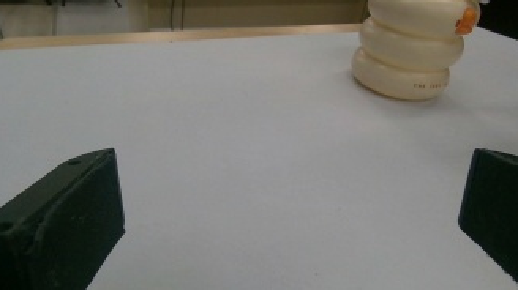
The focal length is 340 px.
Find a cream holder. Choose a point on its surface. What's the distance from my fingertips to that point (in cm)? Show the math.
Where the fingertips would meet: at (284, 160), depth: about 11.2 cm
Cream holder: at (416, 26), depth: about 30.8 cm
Forward = object depth - fingertip depth = 30.8 - 11.2 = 19.6 cm
Right of the fingertips: about 13.6 cm
Down from the fingertips: about -11.9 cm
Distance = sqrt(forward^2 + right^2 + down^2) = sqrt(19.6^2 + 13.6^2 + (-11.9)^2) = 26.7 cm
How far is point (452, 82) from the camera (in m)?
0.412
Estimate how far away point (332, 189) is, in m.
0.229
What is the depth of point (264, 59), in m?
0.406
